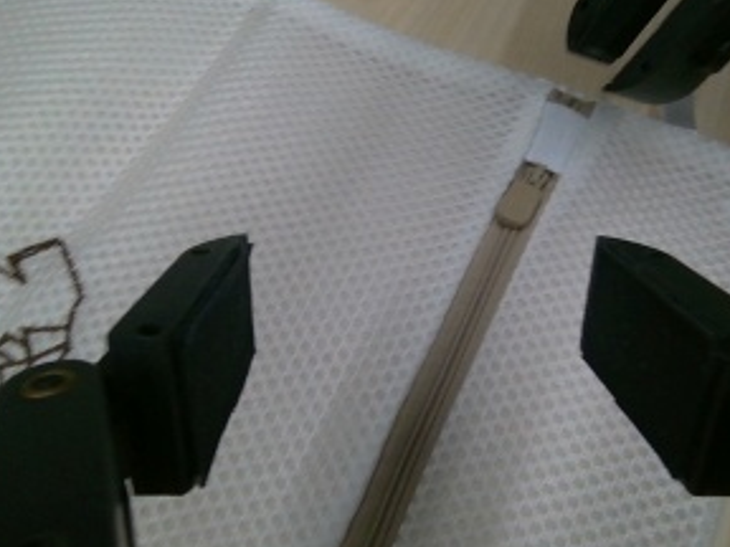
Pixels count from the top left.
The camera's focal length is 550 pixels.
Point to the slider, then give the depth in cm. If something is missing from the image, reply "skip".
column 525, row 198, 18 centimeters
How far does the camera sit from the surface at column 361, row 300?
Roughly 16 centimeters from the viewpoint.
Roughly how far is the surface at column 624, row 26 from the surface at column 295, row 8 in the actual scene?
roughly 12 centimeters
